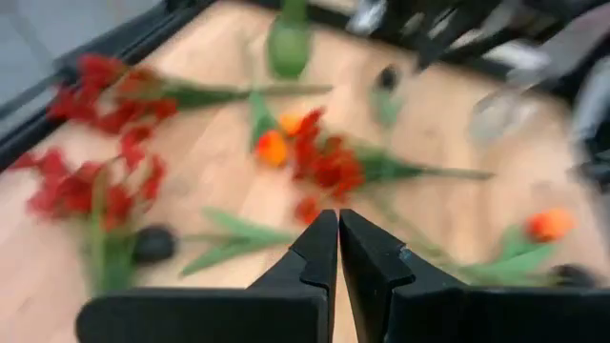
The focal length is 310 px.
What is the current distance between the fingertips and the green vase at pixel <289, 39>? 41.3 centimetres
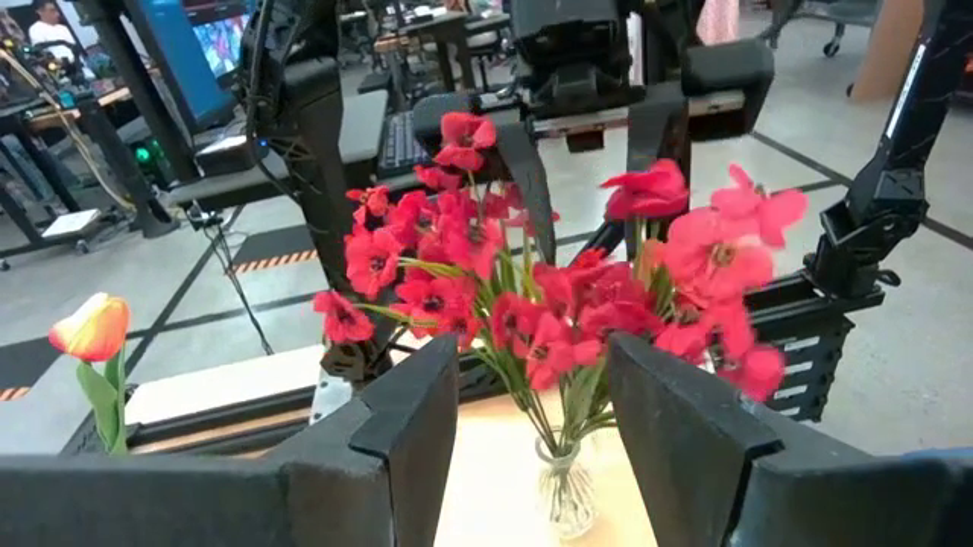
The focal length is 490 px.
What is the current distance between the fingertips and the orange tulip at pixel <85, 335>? 32.4 centimetres
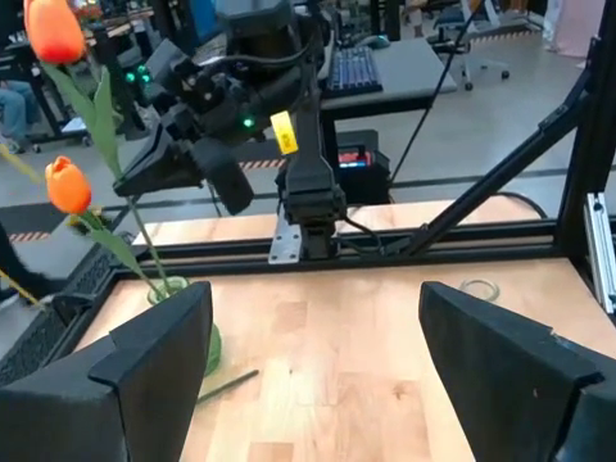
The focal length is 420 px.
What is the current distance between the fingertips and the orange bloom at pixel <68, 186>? 29.6 centimetres
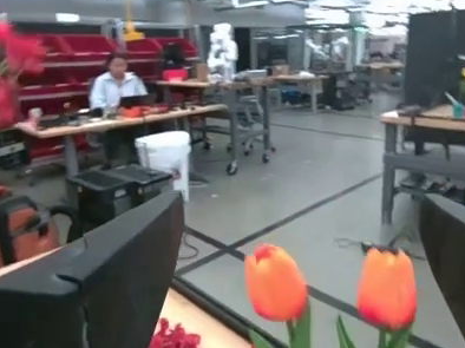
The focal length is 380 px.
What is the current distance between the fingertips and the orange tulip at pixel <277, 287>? 13.0 centimetres
